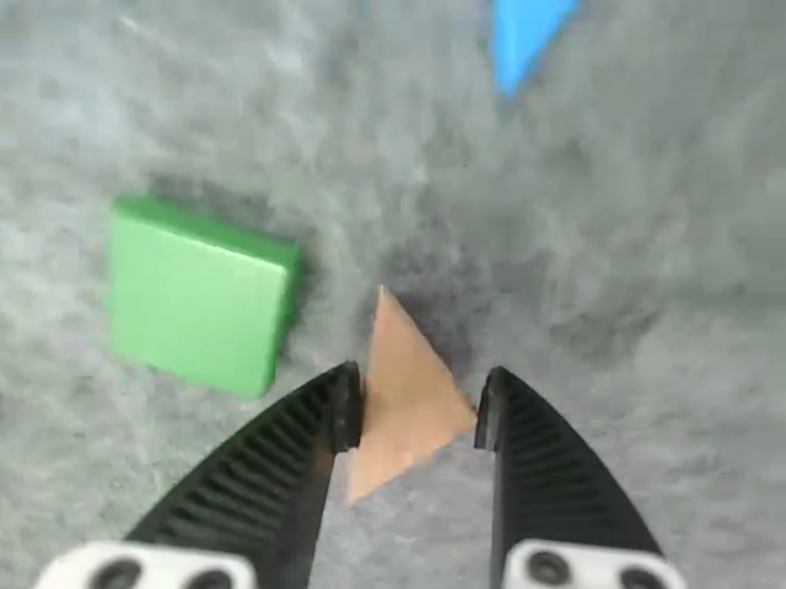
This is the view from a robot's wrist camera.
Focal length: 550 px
[request] Tell me how wide the green square is. Measure in centimetres. Roughly is fine.
[reply] I'd say 4 centimetres.
[request] Tell which is farther away: the green square or the blue triangle at [525, 23].
[reply] Looks like the green square.
